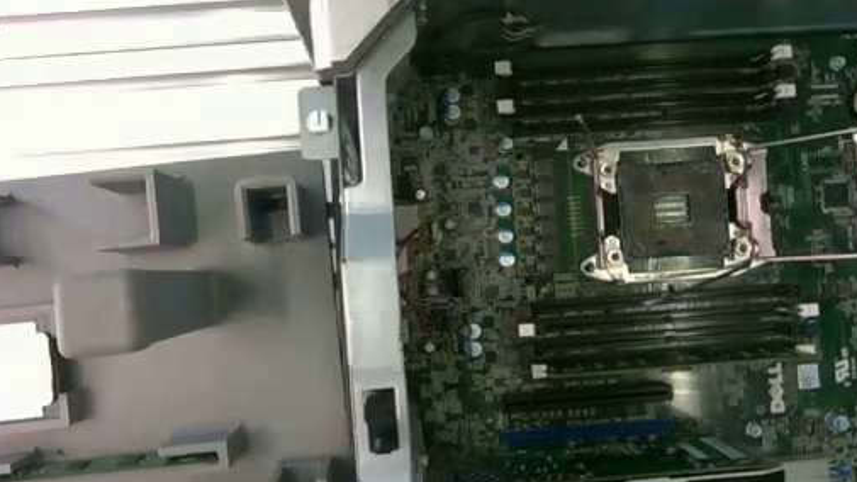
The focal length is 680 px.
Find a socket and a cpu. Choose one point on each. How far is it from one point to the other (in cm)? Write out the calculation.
Socket: pixel (672, 212), depth: about 35.8 cm
Cpu: pixel (12, 375), depth: about 34.7 cm
Gap across the image: about 35.7 cm
Depth gap = 35.8 - 34.7 = 1.1 cm
Distance = sqrt(gap across the image^2 + depth gap^2) = sqrt(35.7^2 + 1.1^2) = 35.7 cm
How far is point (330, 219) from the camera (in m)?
0.37
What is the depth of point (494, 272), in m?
0.36
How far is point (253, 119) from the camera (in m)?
0.38
